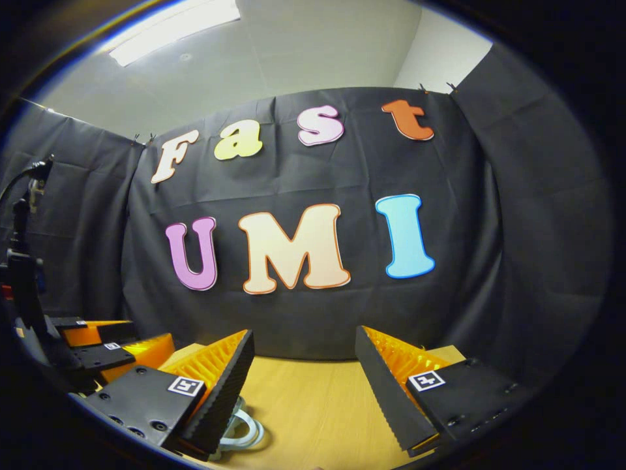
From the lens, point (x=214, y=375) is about 7.6 cm away.
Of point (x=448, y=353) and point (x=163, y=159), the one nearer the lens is point (x=448, y=353).
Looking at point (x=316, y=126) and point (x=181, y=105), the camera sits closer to point (x=316, y=126).
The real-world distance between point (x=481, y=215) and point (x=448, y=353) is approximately 62.7 cm.
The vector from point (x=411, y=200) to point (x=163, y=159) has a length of 121.2 cm.
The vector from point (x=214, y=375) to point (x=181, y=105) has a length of 212.7 cm.
